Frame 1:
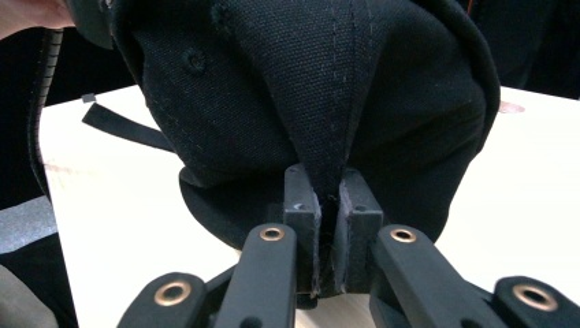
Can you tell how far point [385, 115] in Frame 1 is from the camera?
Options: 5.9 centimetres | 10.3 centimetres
10.3 centimetres
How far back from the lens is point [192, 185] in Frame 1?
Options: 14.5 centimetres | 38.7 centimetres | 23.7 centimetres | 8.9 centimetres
14.5 centimetres
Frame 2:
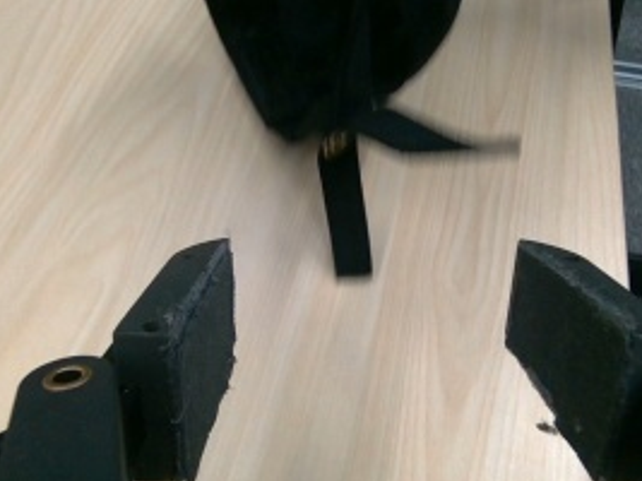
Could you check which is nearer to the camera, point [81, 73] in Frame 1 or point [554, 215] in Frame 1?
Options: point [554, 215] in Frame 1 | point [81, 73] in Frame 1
point [554, 215] in Frame 1
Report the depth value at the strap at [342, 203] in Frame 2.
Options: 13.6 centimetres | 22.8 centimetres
22.8 centimetres
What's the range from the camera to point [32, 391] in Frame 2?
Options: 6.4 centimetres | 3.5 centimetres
6.4 centimetres
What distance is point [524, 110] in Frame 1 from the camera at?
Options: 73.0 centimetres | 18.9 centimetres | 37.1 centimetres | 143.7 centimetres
37.1 centimetres
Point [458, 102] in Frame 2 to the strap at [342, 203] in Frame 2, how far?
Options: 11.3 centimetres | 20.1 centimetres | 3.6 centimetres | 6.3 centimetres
11.3 centimetres
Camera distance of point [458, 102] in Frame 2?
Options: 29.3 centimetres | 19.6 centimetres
29.3 centimetres
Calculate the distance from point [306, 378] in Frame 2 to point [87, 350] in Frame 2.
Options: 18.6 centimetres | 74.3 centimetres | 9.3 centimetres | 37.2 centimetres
9.3 centimetres
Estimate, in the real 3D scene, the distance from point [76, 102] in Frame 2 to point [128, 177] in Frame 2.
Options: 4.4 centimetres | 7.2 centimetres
7.2 centimetres
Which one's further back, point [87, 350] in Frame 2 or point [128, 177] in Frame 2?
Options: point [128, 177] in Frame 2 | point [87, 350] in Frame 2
point [128, 177] in Frame 2
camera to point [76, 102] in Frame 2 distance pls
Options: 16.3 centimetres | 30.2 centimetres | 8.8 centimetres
30.2 centimetres
